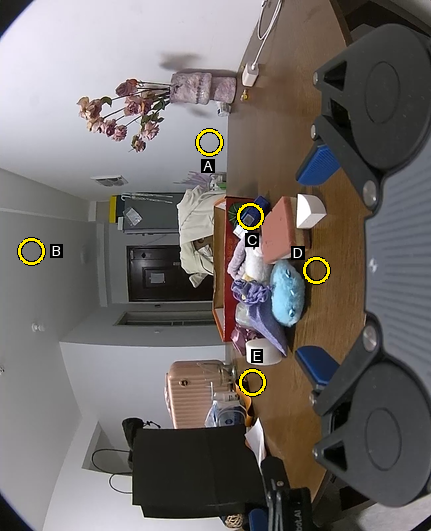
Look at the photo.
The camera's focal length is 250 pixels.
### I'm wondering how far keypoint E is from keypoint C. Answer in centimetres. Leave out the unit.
40.3

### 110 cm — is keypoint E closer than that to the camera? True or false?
true

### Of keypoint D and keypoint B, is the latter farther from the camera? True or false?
true

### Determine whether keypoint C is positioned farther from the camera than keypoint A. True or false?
false

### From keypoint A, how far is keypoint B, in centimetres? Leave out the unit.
229.2

